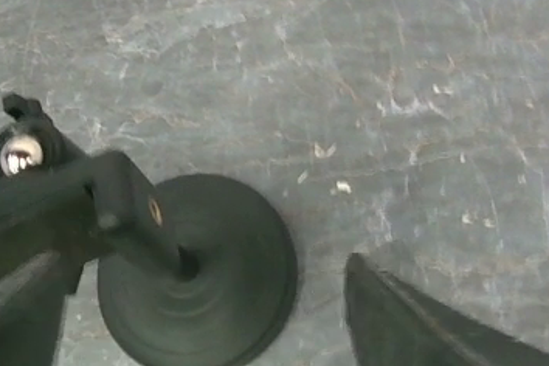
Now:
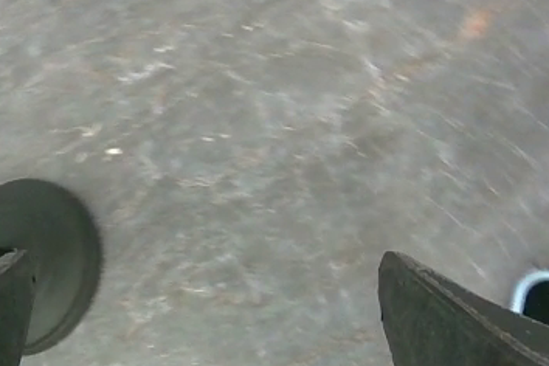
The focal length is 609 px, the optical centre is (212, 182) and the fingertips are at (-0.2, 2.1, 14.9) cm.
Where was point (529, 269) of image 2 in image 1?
out of view
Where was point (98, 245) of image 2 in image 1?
[295, 289]
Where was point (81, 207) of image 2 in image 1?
[288, 236]
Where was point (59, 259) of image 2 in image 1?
[252, 288]
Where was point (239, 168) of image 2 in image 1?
[496, 270]
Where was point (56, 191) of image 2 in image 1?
[265, 207]
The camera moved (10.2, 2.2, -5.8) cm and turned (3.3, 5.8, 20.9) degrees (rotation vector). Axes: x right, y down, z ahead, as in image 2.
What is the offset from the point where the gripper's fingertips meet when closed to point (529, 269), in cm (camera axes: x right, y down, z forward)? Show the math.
In image 1: out of view, so can't triangulate
Depth by eye ≈ 30.2 cm
Right of the camera ≈ 15.9 cm
Down from the camera ≈ 4.3 cm
From the fingertips = (right, down, depth) - fingertips = (15.9, 4.3, 30.2) - (-0.2, 2.1, 14.9) = (16.1, 2.2, 15.3) cm
Between the fingers? no
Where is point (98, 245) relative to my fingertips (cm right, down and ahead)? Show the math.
In image 1: (295, 289)
Lens distortion: small
Without the rotation = (295, 289) rotated by (-3.3, -5.8, -20.9) degrees = (274, 298)
Disparity in x = 274 - 98 = 176 px
Pixels from centre = 274 - 212 = 62 px
Depth = (focal length * move right - pixels from centre * move ahead) / disparity = (609 * 10.2 - 62 * (-5.8)) / 176 = (6211.8 - (-359.6)) / 176 = 6571.4 / 176 = 37.3 cm
Right of the camera = (x - centre x) * depth / focal length = (98 - 212) * 37.3 / 609 = -7.0 cm
Down from the camera = (y - centre y) * depth / focal length = (245 - 182) * 37.3 / 609 = 3.9 cm
From the fingertips = (right, down, depth) - fingertips = (-7.0, 3.9, 37.3) - (-0.2, 2.1, 14.9) = (-6.8, 1.8, 22.4) cm
Between the fingers? no
